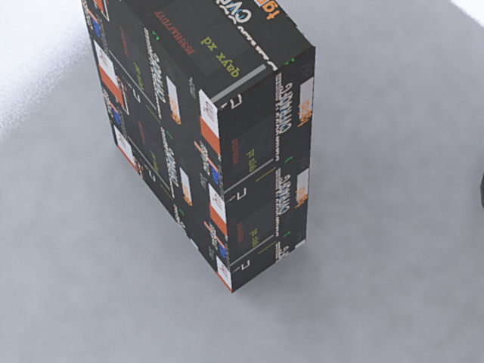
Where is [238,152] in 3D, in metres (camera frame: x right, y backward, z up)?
(-0.001, -0.479, 0.010)

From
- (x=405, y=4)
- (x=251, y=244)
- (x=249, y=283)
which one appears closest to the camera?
(x=251, y=244)

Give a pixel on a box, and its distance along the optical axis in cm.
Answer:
[213, 119], 45.1 cm

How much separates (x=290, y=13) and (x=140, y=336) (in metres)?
0.163

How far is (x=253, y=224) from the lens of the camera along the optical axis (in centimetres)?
54.6

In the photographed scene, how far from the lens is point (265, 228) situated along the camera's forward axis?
557 mm

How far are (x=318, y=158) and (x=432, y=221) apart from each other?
56mm

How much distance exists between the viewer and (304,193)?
0.555 metres

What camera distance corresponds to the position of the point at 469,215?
609 millimetres

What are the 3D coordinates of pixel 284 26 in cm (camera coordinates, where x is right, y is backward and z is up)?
(1.3, -45.4, 4.8)

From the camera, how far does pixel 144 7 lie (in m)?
0.458

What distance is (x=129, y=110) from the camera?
0.555m

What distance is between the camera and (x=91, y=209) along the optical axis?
2.012ft

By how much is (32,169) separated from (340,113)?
0.441 ft

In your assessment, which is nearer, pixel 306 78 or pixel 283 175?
pixel 306 78

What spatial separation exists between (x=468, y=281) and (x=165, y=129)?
0.155 meters

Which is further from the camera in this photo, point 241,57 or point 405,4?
point 405,4

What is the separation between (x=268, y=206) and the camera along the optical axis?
541 millimetres
